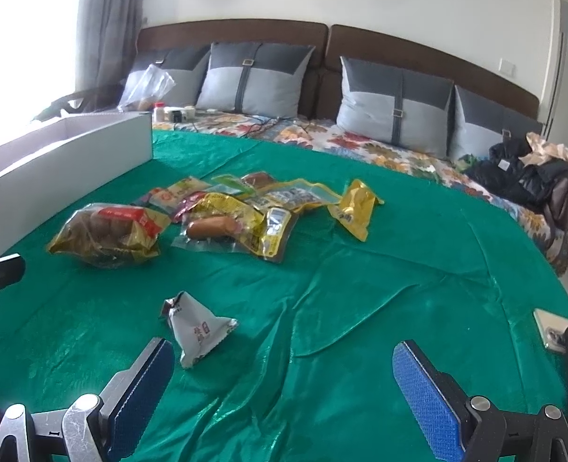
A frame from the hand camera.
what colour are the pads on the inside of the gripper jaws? blue
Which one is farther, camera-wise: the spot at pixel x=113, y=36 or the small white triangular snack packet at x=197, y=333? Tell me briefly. The spot at pixel x=113, y=36, I'd say.
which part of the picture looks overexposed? the upper left by the curtain is washed out by bright light.
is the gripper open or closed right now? open, with nothing held
